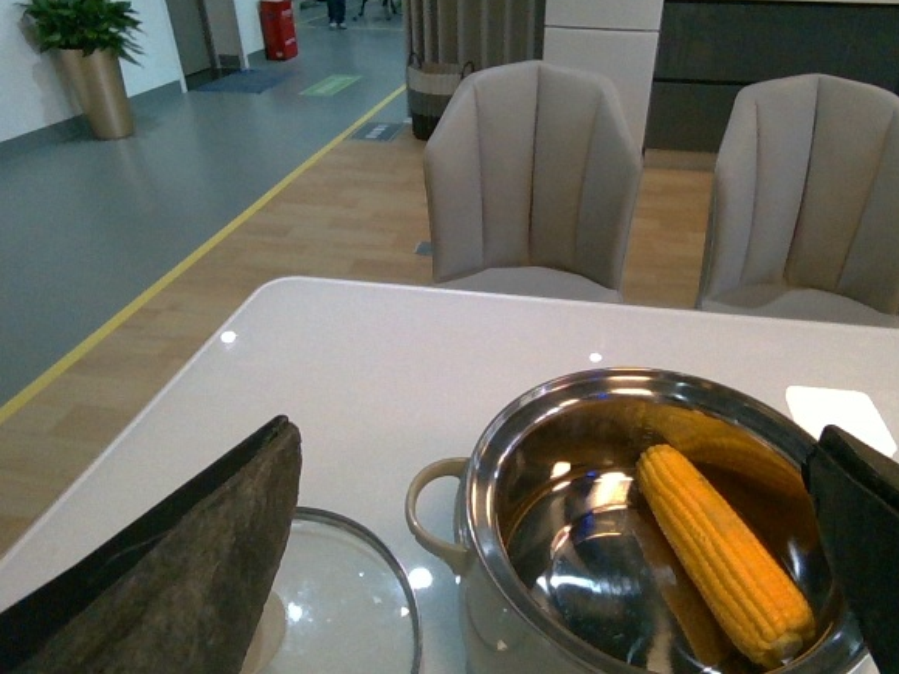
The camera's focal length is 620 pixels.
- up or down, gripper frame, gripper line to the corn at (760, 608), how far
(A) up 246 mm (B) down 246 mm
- (B)
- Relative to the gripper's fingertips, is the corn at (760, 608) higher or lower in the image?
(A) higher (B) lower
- (B)
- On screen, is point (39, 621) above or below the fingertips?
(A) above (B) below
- (B)
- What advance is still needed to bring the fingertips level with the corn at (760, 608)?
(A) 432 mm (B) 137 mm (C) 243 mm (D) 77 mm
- (B)
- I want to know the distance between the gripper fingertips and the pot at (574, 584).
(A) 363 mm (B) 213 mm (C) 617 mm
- (A)
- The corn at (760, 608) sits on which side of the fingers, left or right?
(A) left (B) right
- (B)
